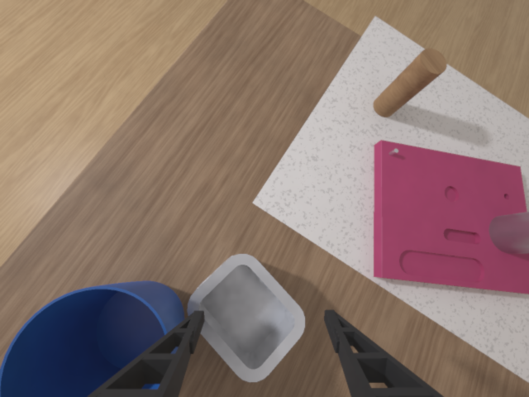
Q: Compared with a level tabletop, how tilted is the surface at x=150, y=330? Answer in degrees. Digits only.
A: 0
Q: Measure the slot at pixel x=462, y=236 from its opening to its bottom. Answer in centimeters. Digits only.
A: 0.6
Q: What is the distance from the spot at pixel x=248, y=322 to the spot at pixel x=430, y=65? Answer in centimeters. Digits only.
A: 29.3
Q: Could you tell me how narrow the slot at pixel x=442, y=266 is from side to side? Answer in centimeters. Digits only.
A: 2.5
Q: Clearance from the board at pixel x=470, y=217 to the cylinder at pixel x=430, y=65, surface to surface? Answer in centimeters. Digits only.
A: 4.0
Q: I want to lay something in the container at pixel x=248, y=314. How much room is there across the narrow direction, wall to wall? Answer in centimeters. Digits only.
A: 5.0
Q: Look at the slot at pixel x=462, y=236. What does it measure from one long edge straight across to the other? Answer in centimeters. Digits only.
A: 1.3
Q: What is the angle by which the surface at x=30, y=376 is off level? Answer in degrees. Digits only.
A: 87
